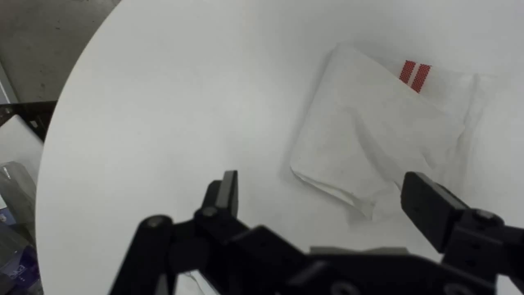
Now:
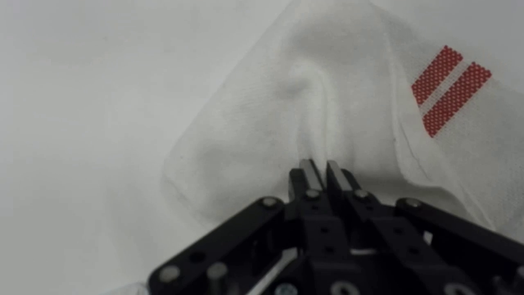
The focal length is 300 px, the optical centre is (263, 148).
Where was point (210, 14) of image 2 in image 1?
[200, 114]
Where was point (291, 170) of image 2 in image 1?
moved
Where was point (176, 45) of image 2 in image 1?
[185, 132]
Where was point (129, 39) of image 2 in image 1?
[156, 132]
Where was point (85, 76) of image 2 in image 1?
[133, 154]
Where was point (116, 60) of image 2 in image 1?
[150, 143]
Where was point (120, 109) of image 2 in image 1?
[158, 169]
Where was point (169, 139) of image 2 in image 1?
[190, 181]
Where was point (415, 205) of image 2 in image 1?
on the gripper
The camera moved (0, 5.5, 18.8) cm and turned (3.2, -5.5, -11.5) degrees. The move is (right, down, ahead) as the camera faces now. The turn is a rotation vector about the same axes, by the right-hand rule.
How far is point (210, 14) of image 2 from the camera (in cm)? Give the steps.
Same point in image 1: (200, 114)
Lens distortion: small
Corrected for the turn = (200, 114) rotated by (-3.2, 5.5, 11.5) degrees = (236, 122)
Shift in y = 122 - 14 = 108 px
Pixels from centre = 122 - 148 = -26 px
Depth = (focal length * move down - pixels from centre * move ahead) / shift = (300 * 5.5 - (-26) * 18.8) / 108 = (1650 - (-488.8)) / 108 = 2138.8 / 108 = 19.8 cm
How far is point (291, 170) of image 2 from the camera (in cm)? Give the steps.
Same point in image 1: it moved, so can't triangulate
Depth ≈ 16.4 cm
